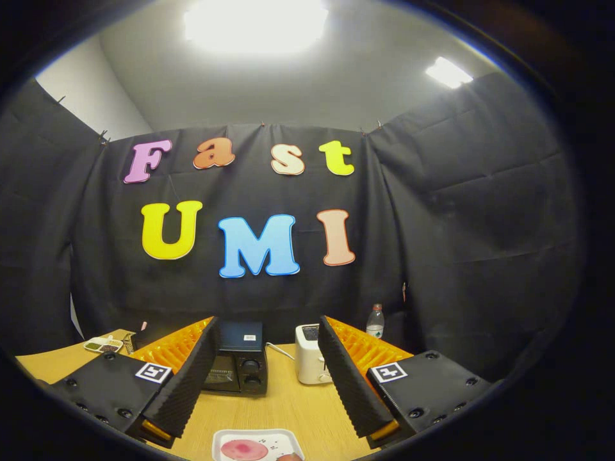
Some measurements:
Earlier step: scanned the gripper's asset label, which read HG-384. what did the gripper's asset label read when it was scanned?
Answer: The asset label read HG-384.
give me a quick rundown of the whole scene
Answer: Fisheye view over a wooden table, with two black and orange gripper fingers reaching in from the sides. A dark oven, a white toaster and a bottle sit toward the back, with a white tray at the near edge. Behind them, black curtains carry colorful letters spelling Fast UMI.
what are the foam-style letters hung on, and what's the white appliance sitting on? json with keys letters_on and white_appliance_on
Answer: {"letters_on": "black curtain", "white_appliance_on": "wooden table"}
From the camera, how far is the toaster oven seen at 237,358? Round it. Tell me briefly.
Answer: It's roughly 13 inches from the lens.
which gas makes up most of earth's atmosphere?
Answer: Nitrogen
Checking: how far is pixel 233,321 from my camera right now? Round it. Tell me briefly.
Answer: Somewhere near 30 inches.
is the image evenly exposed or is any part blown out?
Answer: Not evenly: the big ceiling light at the top is blown out to white.
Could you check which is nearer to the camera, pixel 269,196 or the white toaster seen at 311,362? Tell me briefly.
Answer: The white toaster seen at 311,362, by the look of it.
